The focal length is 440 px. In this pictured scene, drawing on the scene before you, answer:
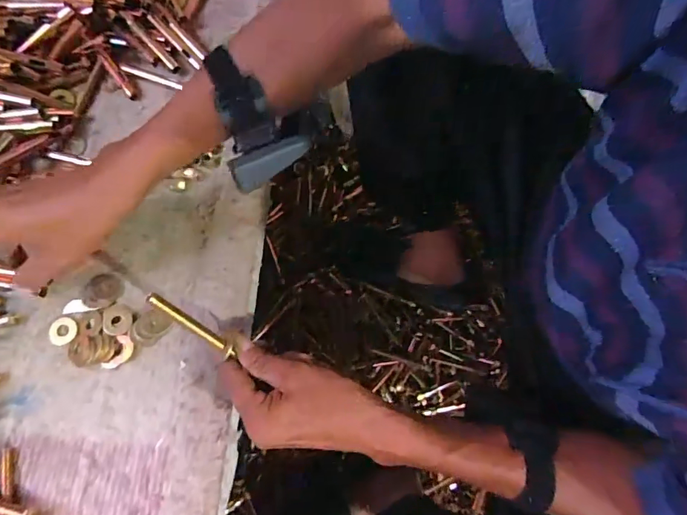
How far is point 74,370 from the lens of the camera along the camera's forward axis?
0.381 meters

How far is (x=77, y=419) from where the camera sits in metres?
0.370

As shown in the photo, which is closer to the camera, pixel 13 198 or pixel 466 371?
pixel 13 198

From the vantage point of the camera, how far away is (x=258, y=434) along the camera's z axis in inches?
12.23

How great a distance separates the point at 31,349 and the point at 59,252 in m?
0.111

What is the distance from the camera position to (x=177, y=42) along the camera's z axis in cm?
47.9

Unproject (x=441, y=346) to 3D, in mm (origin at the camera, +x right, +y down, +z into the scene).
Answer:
(168, 153, 753)

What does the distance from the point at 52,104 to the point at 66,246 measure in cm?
20.4

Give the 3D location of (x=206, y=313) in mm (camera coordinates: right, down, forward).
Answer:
(-122, 50, 392)

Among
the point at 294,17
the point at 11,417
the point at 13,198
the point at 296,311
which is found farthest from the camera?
the point at 296,311

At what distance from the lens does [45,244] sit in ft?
1.112

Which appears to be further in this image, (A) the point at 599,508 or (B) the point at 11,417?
(B) the point at 11,417

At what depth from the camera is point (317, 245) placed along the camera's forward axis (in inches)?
32.32

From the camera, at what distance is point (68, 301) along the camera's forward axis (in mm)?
399

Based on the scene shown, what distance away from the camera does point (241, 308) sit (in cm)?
40.4

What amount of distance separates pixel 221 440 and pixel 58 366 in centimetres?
15.8

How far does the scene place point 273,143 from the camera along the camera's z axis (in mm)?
349

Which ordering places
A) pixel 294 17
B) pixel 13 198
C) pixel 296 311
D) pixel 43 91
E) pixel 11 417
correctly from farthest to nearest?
pixel 296 311
pixel 43 91
pixel 11 417
pixel 13 198
pixel 294 17

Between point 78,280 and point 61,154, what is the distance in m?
0.135

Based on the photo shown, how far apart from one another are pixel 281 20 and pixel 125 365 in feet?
1.002

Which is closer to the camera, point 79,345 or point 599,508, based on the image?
point 599,508

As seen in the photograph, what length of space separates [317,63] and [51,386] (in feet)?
1.141

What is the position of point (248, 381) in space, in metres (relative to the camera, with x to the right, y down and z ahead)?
(-0.070, 0.091, 0.325)
